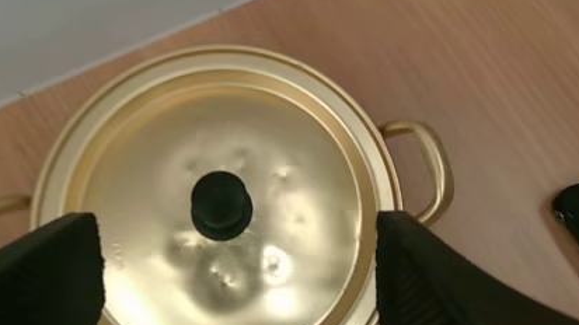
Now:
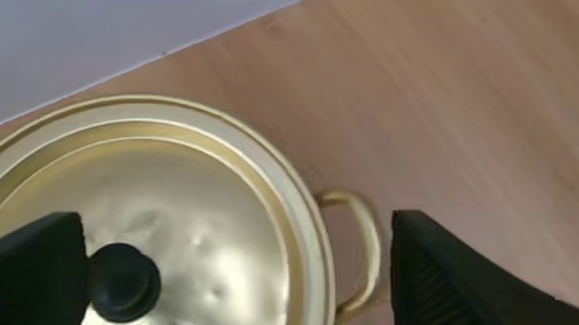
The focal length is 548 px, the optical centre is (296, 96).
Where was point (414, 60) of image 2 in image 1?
[459, 17]
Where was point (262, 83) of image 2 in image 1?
[319, 37]
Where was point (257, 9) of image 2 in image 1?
out of view
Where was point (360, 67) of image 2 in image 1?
[410, 23]
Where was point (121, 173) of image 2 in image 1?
[209, 115]
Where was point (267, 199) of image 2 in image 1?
[339, 139]
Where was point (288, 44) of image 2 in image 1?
[341, 0]
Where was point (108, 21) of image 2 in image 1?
out of view
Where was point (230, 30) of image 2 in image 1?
out of view
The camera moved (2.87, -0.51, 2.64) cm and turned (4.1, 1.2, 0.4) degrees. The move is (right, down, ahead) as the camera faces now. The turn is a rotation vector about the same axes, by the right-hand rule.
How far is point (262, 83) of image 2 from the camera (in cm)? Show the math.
In image 1: (319, 37)
Lens distortion: small
Corrected for the turn = (319, 37) rotated by (-4.1, -1.2, -0.4) degrees = (307, 76)
Shift in x = 307 − 262 = 45 px
Pixels from centre = 307 − 296 = 11 px
Depth = (focal length × move right − pixels from centre × move ahead) / shift = (548 × 2.87 − 11 × 2.64) / 45 = (1572.76 − 29.04) / 45 = 1543.72 / 45 = 34.3 cm
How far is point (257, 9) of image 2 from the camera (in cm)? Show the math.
In image 1: out of view, so can't triangulate
Depth ≈ 36.2 cm
